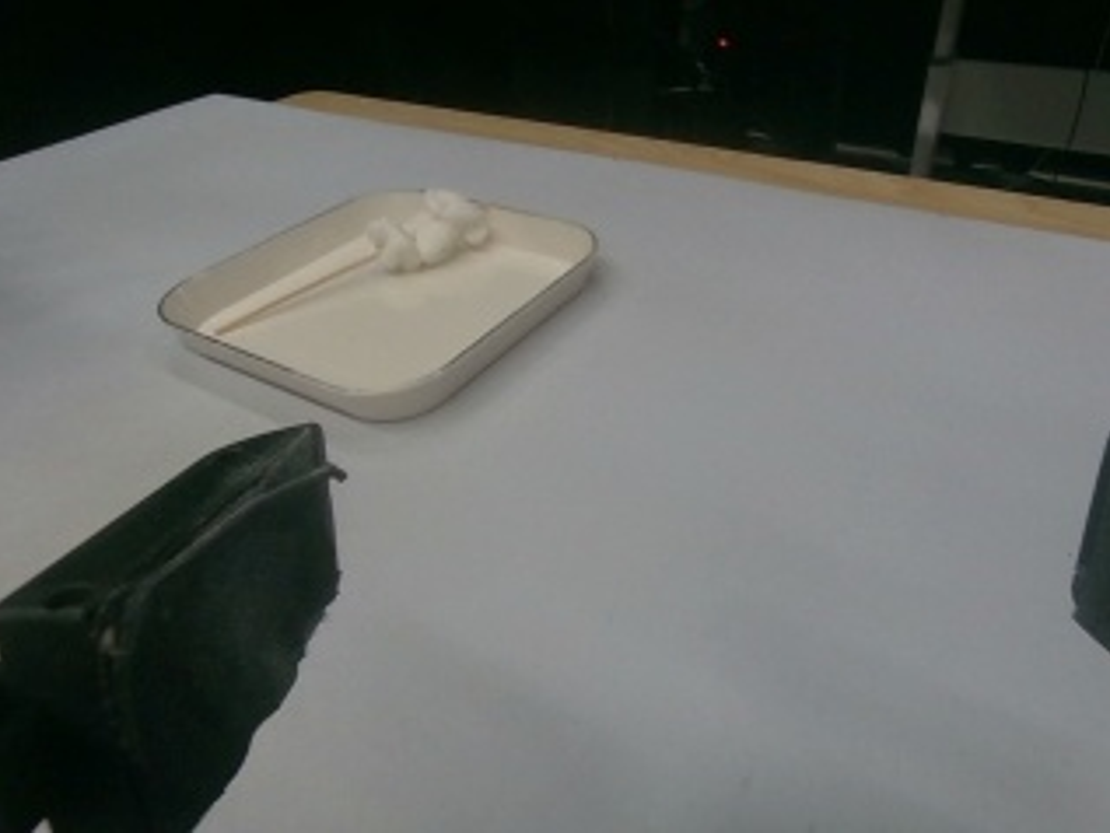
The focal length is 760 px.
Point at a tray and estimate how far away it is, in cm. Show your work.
Location: (383, 337)
Edges: (248, 374), (555, 221)
Size in the image = sqrt((555 - 248)**2 + (374 - 221)**2) = 343 px
Real size ~ 15.5 cm
Depth = focal length * real size / size in the image = 760 * 15.5 / 343 = 34.3 cm
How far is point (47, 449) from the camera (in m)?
0.272
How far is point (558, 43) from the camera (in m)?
1.577
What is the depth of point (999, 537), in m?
0.220
